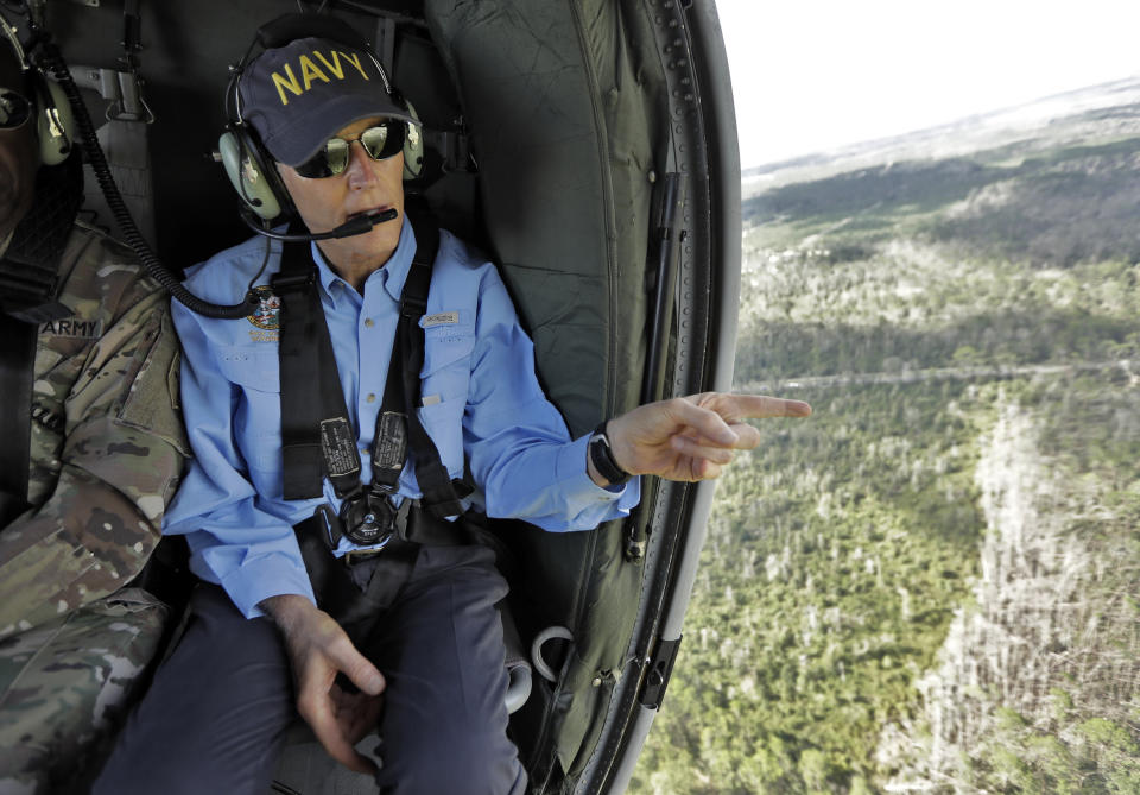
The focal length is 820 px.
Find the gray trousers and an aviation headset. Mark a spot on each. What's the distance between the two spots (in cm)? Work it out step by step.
Gray trousers: at (257, 710), depth ≈ 88.0 cm
Aviation headset: at (248, 142), depth ≈ 91.3 cm
Gap in the image plane ≈ 62.0 cm
Depth gap = 91.3 − 88.0 = 3.3 cm
Distance = √(gap in the image plane² + depth gap²) = √(62.0² + 3.3²) = 62.1 cm
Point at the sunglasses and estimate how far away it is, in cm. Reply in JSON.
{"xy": [342, 150], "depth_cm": 89.6}
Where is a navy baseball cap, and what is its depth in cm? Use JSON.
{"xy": [311, 95], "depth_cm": 87.9}
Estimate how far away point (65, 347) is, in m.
0.960
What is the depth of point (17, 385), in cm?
93.9
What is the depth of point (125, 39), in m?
1.087
